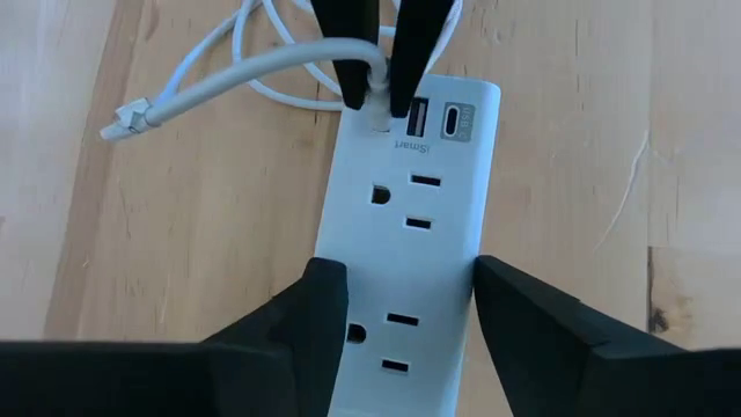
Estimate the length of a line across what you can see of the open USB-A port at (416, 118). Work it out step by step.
Real size ~ 1.1 cm
Endpoints: (414, 136), (420, 97)
Apparent size = sqrt((420 - 414)**2 + (136 - 97)**2) = 39 px
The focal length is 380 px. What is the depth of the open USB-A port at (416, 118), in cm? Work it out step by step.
Distance from the camera = focal length * real size / apparent size = 380 * 1.1 / 39 = 10.7 cm
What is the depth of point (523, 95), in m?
0.138
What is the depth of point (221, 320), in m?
0.139
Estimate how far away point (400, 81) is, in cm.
8.6
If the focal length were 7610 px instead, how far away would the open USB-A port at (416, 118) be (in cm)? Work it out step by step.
Distance from the camera = focal length * real size / apparent size = 7610 * 1.1 / 39 = 214.6 cm
